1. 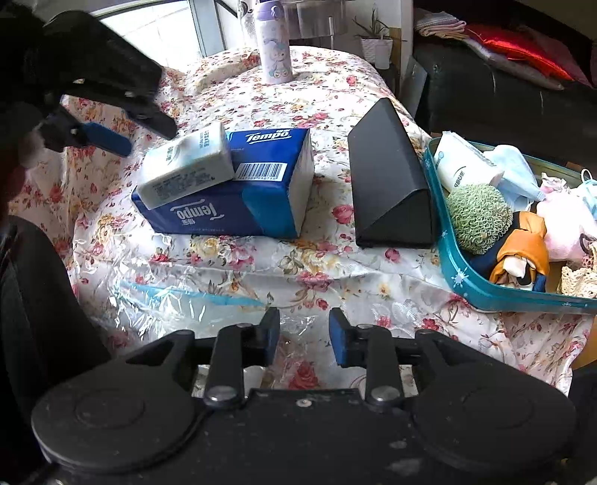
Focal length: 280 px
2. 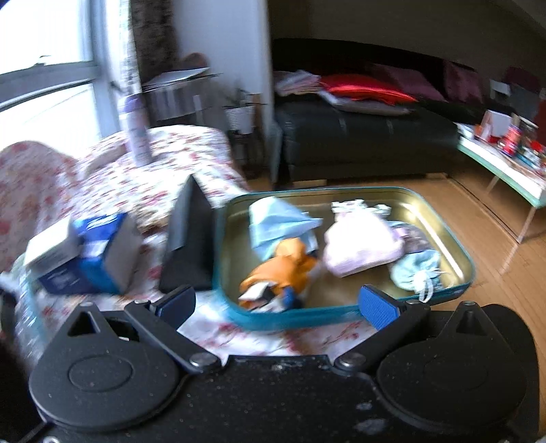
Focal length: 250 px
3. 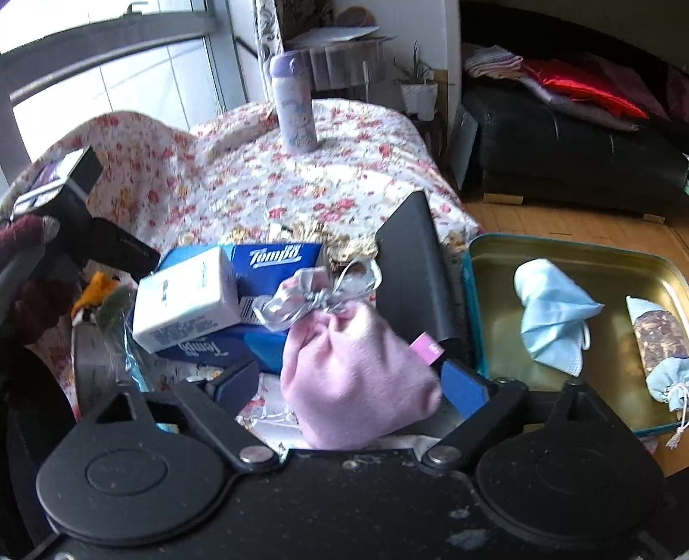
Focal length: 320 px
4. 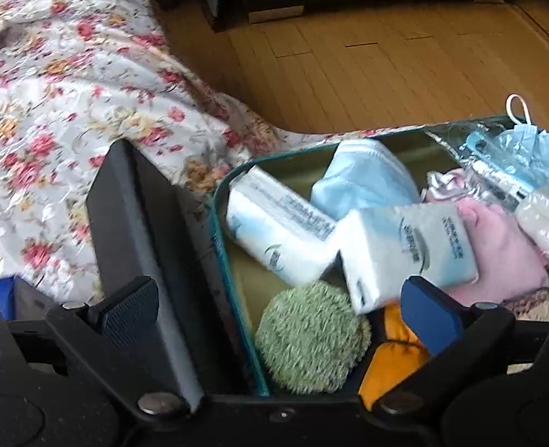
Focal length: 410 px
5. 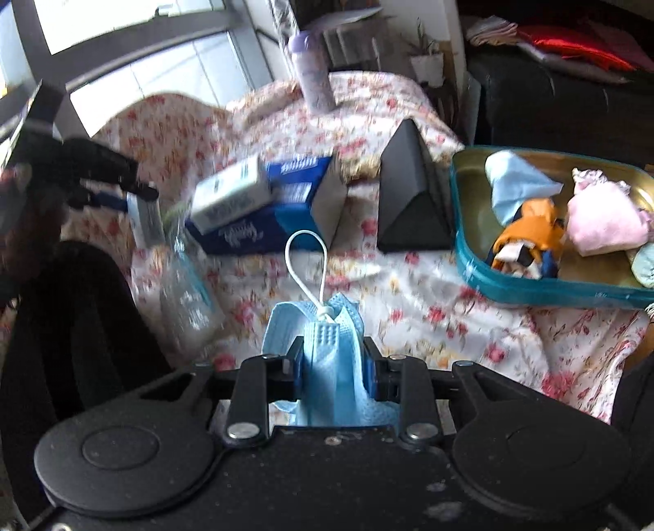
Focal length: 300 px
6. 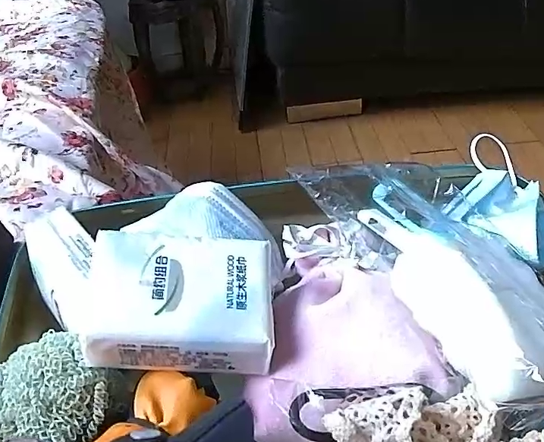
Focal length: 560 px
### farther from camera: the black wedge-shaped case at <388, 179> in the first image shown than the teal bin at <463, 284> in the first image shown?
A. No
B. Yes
B. Yes

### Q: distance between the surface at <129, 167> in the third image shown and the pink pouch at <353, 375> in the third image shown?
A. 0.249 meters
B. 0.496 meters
B. 0.496 meters

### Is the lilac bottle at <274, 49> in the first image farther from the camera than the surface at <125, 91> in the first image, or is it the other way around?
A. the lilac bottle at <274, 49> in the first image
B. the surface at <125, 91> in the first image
A. the lilac bottle at <274, 49> in the first image

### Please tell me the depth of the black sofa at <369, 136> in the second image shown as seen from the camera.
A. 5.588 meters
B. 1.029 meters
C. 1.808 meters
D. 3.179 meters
B. 1.029 meters

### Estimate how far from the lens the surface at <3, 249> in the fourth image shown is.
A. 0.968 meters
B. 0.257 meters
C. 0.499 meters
B. 0.257 meters

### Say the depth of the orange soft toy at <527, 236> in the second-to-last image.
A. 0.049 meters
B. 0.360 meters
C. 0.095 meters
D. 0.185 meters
D. 0.185 meters

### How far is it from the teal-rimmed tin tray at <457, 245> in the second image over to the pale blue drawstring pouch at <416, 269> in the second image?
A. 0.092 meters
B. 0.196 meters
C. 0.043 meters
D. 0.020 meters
A. 0.092 meters

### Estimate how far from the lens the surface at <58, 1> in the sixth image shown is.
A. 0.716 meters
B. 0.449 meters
A. 0.716 meters

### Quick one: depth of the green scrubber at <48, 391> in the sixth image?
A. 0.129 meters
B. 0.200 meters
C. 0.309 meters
B. 0.200 meters

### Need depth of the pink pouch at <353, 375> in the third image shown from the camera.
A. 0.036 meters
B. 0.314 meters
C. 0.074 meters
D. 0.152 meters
D. 0.152 meters

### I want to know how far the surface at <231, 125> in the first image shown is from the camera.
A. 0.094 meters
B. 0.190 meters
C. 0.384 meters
C. 0.384 meters

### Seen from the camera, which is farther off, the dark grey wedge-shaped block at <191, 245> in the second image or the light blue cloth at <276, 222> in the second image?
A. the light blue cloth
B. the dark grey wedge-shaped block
A. the light blue cloth

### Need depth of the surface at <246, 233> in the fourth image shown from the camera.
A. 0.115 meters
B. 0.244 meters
B. 0.244 meters

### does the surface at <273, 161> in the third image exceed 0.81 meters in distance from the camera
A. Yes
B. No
B. No

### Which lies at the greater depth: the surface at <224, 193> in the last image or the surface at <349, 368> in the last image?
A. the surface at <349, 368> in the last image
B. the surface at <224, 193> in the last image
B. the surface at <224, 193> in the last image

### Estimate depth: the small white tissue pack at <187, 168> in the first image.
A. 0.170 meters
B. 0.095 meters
A. 0.170 meters

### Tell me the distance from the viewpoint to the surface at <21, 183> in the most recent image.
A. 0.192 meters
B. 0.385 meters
B. 0.385 meters

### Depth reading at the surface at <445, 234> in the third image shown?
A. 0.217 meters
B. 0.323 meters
B. 0.323 meters

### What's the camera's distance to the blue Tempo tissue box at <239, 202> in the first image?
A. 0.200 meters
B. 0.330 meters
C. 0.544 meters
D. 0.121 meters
A. 0.200 meters

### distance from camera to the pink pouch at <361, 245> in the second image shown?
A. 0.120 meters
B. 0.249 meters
B. 0.249 meters

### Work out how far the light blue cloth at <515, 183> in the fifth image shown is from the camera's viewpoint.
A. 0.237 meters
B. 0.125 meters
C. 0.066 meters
A. 0.237 meters

